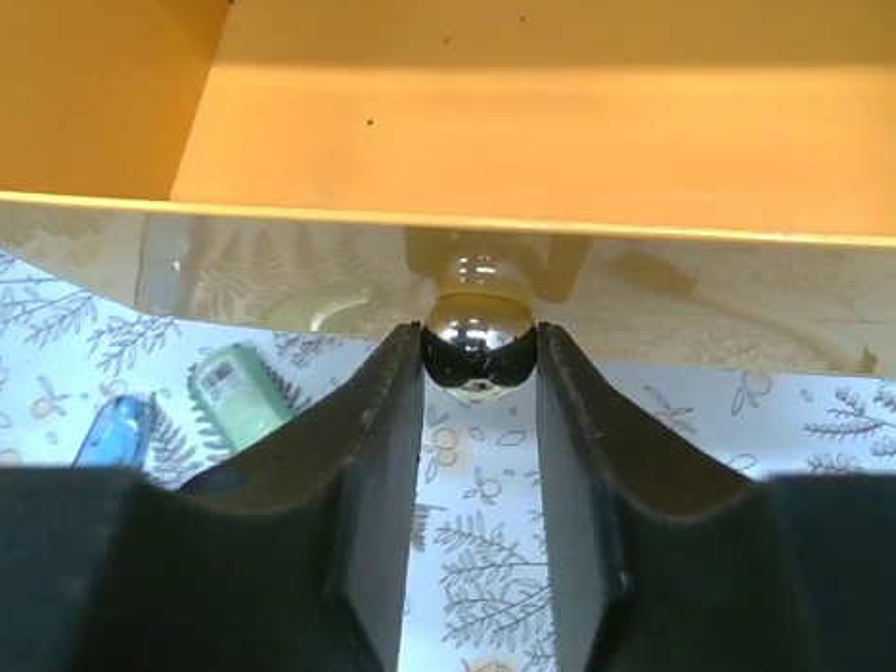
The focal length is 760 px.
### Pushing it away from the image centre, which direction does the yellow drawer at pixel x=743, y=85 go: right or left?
right

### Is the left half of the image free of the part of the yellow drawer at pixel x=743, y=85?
yes

